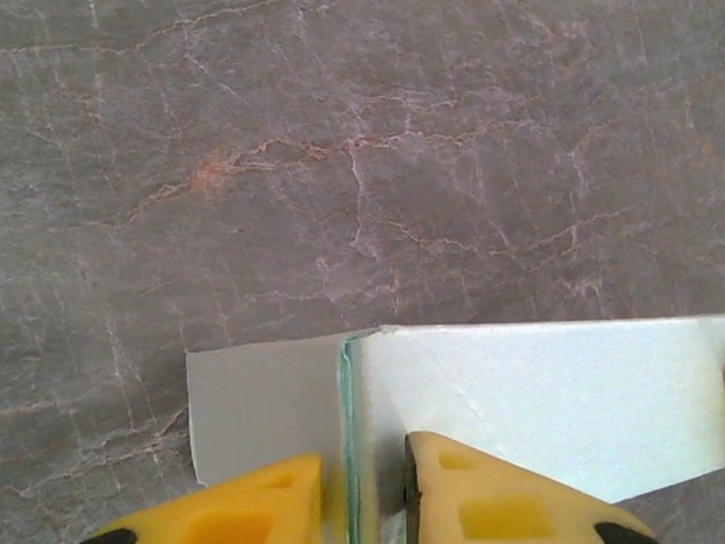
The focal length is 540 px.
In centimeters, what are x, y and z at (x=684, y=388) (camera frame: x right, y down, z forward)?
(8.4, 3.1, 14.1)

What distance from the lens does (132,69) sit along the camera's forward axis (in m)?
0.18

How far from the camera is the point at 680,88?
38.0 cm

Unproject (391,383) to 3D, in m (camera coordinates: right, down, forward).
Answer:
(0.005, 0.019, 0.093)

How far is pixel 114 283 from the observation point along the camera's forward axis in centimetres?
16.7

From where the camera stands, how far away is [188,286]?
0.18 m

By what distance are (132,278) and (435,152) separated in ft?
0.47

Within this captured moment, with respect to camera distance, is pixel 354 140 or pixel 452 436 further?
pixel 354 140

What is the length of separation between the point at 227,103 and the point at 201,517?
0.16 meters

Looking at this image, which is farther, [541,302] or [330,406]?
[541,302]

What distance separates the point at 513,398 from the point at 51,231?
139mm

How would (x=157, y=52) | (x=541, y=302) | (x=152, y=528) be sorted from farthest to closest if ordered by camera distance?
1. (x=541, y=302)
2. (x=157, y=52)
3. (x=152, y=528)

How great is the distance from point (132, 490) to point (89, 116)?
11.7cm

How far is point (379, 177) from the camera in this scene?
8.95 inches

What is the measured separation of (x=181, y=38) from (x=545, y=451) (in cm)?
17.7

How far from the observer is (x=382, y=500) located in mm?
89

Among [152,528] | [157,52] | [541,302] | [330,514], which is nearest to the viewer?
[152,528]

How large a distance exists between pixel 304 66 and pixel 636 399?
0.17 metres

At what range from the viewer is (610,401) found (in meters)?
0.12

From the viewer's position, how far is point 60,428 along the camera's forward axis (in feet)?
0.50

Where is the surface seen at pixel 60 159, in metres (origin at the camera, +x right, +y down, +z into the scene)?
(-0.093, -0.035, 0.164)

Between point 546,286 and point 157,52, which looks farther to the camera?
point 546,286

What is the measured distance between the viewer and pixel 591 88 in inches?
12.66
